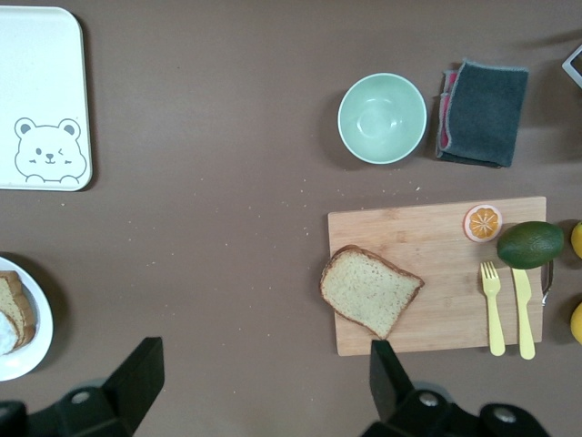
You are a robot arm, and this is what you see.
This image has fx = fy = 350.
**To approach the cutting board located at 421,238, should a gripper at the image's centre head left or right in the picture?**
Right

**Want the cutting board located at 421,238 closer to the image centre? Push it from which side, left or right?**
Right

